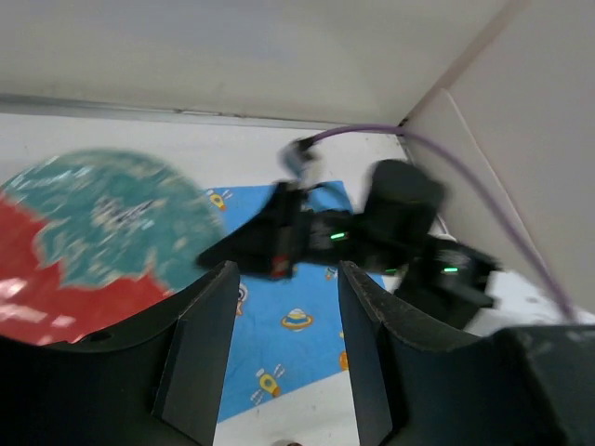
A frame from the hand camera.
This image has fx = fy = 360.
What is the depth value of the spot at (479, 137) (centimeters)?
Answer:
84 centimeters
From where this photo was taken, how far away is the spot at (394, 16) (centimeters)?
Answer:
66 centimeters
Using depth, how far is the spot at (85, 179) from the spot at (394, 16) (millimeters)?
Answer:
597 millimeters
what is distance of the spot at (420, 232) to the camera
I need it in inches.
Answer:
13 inches
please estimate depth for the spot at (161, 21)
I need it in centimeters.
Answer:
52 centimeters
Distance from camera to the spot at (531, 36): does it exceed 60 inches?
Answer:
no
